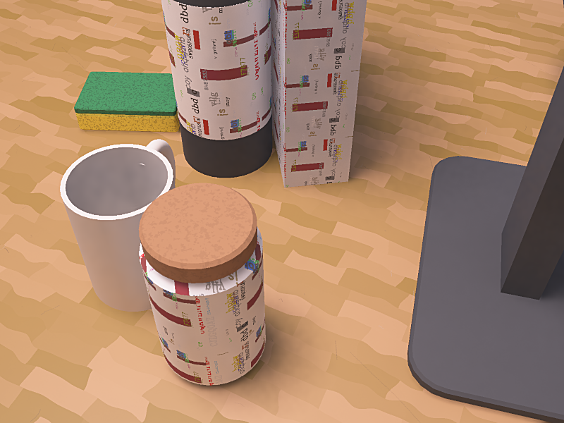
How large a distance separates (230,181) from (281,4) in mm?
156

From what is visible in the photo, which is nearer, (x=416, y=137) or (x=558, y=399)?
(x=558, y=399)

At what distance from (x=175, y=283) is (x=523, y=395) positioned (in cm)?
21.5

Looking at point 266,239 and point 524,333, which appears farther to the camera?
point 266,239

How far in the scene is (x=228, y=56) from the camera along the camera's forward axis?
0.437 m

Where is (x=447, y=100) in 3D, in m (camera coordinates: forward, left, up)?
(0.592, -0.154, 0.104)

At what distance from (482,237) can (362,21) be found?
0.176 metres

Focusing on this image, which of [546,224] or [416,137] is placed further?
[416,137]

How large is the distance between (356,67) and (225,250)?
0.619 ft

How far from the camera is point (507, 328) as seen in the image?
40.5 centimetres

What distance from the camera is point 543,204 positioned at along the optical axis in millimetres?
364

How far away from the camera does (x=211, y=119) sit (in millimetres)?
475

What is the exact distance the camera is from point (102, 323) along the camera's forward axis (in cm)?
41.9

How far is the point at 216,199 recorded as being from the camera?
337 mm

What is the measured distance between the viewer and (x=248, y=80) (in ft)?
1.503

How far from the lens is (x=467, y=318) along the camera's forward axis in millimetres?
410

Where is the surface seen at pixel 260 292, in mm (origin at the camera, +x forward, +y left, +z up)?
(353, 12, -45)
